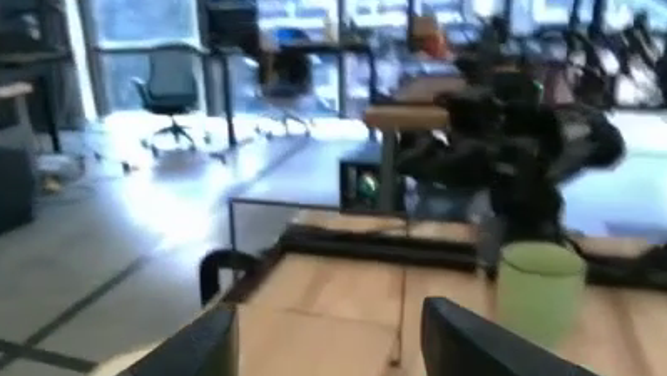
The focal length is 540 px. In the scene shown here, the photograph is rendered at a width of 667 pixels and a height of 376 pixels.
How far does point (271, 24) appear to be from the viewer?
14.112ft

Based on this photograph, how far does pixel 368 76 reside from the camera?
430.8 cm

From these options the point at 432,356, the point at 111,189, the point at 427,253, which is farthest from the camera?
the point at 111,189

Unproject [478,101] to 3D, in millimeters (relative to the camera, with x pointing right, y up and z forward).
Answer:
(168, 100, 663)

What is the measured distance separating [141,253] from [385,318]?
239.6 cm

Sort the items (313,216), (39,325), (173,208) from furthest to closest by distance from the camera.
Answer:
(173,208) → (39,325) → (313,216)

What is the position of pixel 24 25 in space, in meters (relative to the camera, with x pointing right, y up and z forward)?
(-2.190, 1.153, 3.700)

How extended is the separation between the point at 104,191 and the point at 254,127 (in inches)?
59.99

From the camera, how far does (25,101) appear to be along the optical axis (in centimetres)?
348.2

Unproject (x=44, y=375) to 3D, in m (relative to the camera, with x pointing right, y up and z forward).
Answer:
(-1.051, -0.678, 1.821)

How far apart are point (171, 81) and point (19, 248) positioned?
237.4cm

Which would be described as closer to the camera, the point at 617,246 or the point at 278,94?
the point at 617,246

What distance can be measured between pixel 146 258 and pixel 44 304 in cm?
59.8

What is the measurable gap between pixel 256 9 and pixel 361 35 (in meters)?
0.833

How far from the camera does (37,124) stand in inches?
158.53

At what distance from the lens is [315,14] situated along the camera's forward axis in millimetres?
4456

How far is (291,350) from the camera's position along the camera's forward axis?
56.0 cm

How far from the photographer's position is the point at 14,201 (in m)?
3.127

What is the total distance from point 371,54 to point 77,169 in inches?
94.67

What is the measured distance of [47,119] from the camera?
161.38 inches

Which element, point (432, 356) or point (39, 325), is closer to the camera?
point (432, 356)

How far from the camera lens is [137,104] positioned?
5.251 metres

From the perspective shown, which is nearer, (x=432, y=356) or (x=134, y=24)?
(x=432, y=356)
